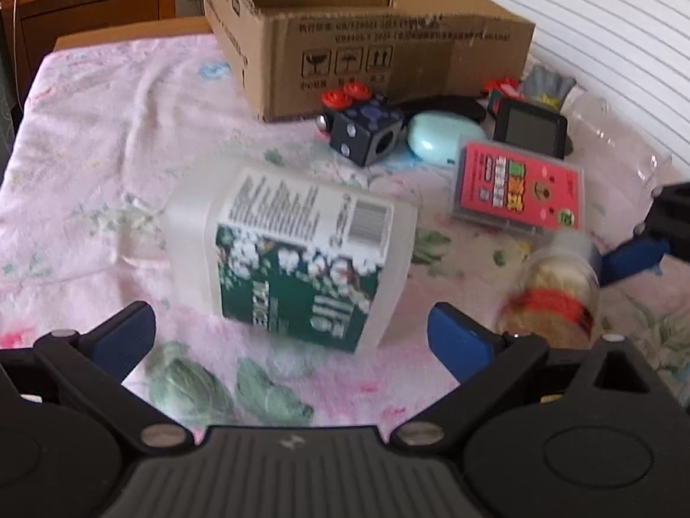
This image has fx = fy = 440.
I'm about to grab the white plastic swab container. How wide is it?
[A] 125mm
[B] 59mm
B

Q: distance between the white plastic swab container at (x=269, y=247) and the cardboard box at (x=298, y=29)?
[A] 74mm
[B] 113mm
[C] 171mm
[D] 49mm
C

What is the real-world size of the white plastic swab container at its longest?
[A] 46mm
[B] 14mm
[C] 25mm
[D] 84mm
D

